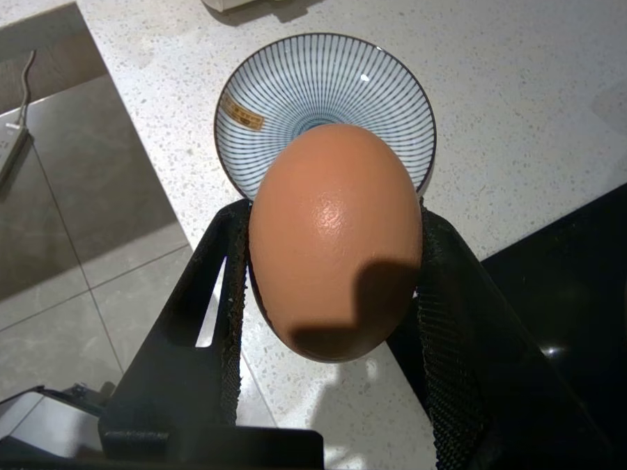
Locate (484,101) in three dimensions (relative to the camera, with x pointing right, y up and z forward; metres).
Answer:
(0.159, 0.125, 0.429)

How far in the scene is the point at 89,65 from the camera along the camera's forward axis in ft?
4.530

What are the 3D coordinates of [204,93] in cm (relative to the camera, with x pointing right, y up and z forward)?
(-10.0, 12.8, 40.1)

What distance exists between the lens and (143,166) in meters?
1.286

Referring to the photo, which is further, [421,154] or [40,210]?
[40,210]

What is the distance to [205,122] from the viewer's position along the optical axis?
393mm

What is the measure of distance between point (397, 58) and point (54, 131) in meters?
1.221

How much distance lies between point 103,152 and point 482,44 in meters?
1.155

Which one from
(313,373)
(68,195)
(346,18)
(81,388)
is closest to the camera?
(313,373)

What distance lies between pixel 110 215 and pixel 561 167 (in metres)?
1.147

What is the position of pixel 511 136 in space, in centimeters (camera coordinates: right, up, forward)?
(18.0, 9.0, 42.0)

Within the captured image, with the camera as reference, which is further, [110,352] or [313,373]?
[110,352]

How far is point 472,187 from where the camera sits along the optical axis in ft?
1.314

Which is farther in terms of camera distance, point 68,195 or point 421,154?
point 68,195

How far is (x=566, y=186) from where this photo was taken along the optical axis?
0.411m

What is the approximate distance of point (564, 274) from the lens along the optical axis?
377 mm

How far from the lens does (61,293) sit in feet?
3.809

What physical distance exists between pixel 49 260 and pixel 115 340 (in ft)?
0.960

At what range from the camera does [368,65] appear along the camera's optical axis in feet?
1.301

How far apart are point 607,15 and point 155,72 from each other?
1.512 feet

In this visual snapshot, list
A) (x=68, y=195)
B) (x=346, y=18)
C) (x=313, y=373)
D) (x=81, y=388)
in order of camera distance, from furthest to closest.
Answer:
(x=68, y=195) → (x=81, y=388) → (x=346, y=18) → (x=313, y=373)

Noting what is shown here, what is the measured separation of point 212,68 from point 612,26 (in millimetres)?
408

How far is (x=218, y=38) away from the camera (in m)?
0.419
